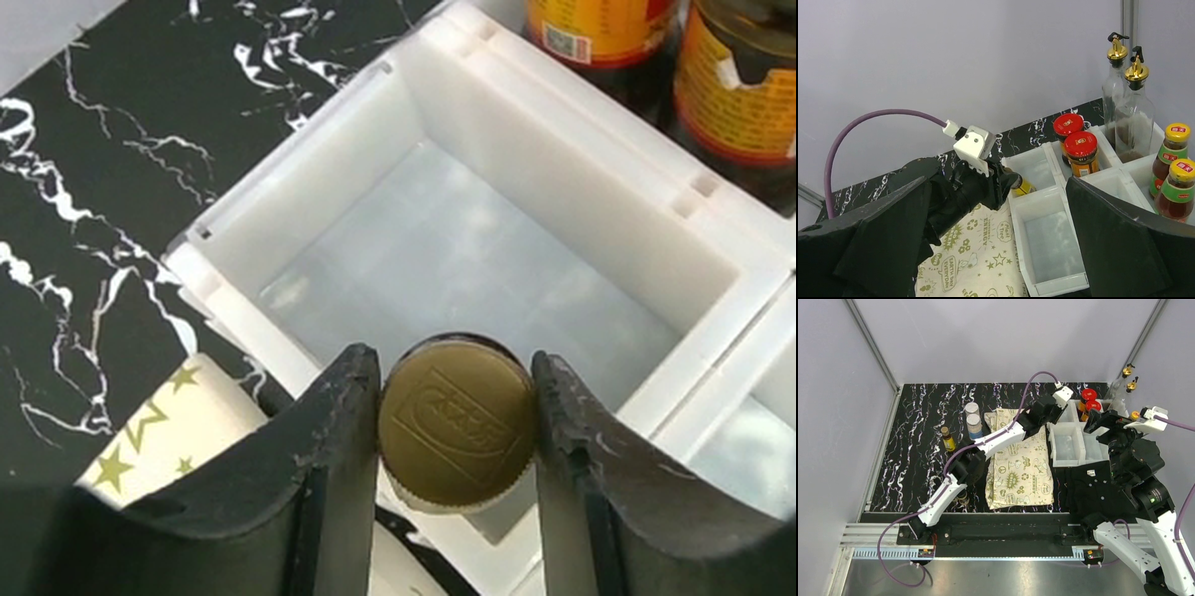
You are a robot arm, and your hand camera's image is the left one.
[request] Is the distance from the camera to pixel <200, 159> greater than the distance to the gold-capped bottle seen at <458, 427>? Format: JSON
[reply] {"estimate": true}
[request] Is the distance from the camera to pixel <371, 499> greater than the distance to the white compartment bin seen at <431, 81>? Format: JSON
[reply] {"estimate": false}
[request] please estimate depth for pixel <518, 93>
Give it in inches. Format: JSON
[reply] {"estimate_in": 9.6}
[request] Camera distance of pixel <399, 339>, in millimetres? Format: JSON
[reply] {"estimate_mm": 304}
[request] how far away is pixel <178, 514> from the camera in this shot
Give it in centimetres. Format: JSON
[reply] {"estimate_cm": 7.4}
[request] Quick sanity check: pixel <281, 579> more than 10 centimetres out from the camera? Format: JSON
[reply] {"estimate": false}
